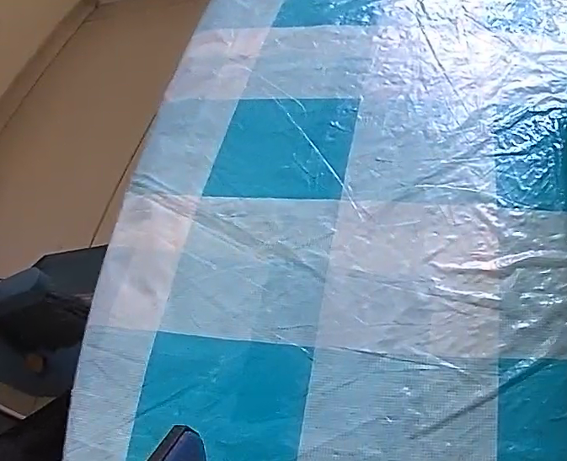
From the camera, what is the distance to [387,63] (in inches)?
8.86

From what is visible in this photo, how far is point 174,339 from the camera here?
168mm

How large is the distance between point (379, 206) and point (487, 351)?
0.065 metres

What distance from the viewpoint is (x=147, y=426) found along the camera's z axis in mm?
152

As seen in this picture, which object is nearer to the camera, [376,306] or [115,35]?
[376,306]

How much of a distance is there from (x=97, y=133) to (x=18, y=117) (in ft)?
1.027

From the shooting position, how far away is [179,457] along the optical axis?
101 mm

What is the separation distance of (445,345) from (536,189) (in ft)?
0.230

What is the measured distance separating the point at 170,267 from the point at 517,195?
127mm

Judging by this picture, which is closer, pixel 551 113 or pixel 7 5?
pixel 551 113

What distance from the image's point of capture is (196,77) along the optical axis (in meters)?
0.249

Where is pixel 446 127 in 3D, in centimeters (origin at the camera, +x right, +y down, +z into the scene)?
(6.3, -4.2, 19.5)

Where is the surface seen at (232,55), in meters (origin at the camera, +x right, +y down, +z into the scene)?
(-0.029, -0.088, 0.253)

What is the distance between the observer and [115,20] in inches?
48.69

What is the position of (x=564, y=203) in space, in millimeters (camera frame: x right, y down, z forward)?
(98, -11, 163)

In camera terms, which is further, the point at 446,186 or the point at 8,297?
the point at 8,297

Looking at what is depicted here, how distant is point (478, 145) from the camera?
187mm

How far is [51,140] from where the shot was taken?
1014mm

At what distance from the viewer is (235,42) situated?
0.851 ft

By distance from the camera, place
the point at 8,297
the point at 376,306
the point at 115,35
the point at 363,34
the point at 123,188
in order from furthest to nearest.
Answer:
the point at 115,35
the point at 123,188
the point at 8,297
the point at 363,34
the point at 376,306

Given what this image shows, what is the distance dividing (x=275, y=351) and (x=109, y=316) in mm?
66

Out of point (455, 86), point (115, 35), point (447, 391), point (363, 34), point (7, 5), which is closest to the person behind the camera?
point (447, 391)

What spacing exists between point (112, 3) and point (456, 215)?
1407 millimetres
